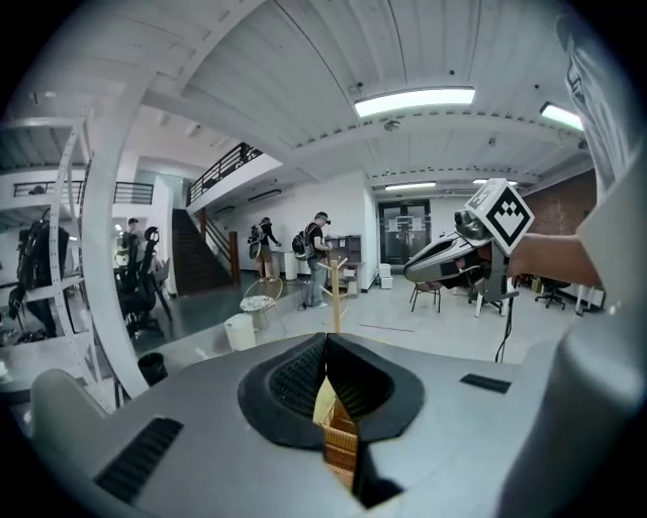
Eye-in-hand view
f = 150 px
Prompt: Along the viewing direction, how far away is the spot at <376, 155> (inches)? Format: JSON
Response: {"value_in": 102.7}

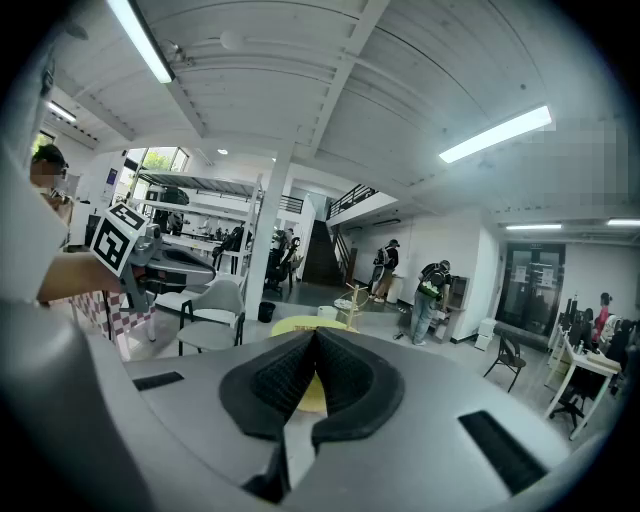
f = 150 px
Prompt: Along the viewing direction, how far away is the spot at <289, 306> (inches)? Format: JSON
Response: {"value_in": 93.4}

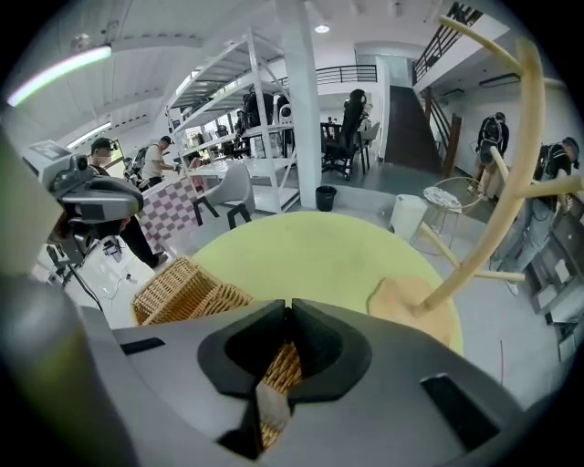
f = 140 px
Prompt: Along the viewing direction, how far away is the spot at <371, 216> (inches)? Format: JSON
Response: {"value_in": 60.0}

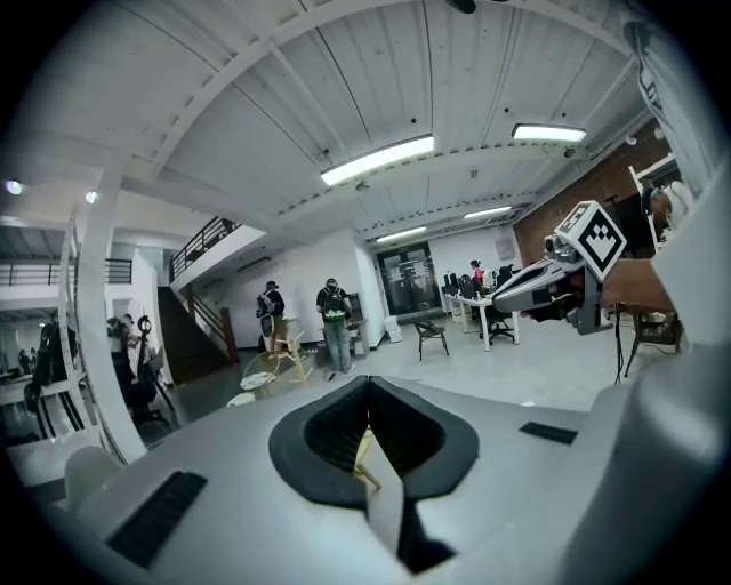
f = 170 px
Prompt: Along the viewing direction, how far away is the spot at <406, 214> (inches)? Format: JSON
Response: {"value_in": 149.1}

